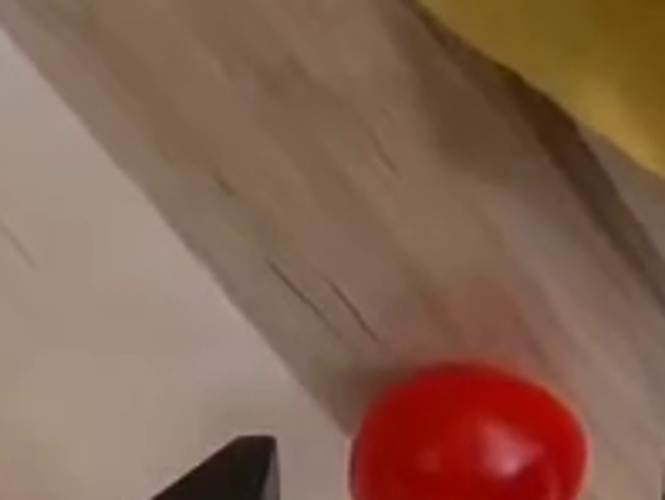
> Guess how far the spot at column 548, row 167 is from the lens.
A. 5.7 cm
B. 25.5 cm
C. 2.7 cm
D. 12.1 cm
D. 12.1 cm
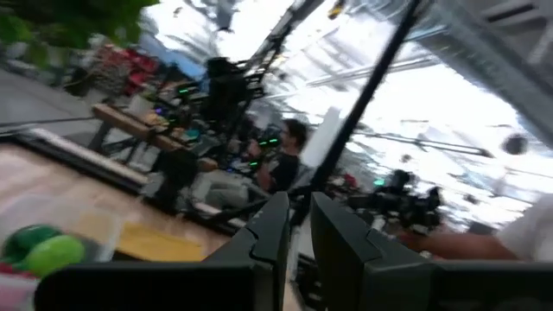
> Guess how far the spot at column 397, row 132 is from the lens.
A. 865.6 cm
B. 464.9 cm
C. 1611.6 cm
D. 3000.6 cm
B. 464.9 cm
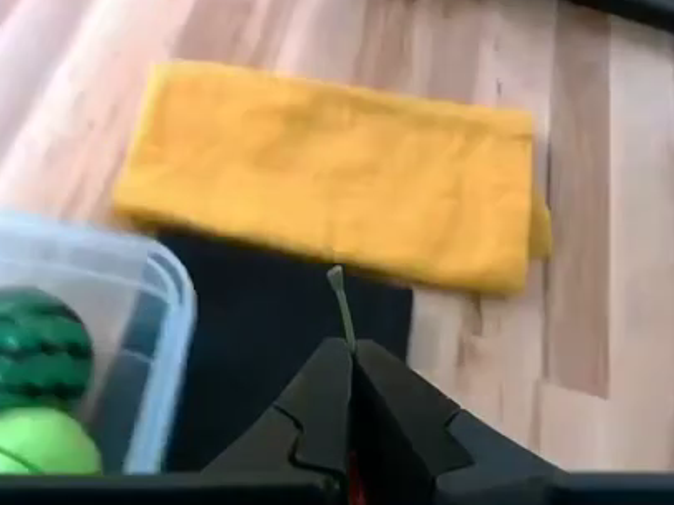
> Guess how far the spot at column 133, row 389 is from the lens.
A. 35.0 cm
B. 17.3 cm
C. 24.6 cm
C. 24.6 cm
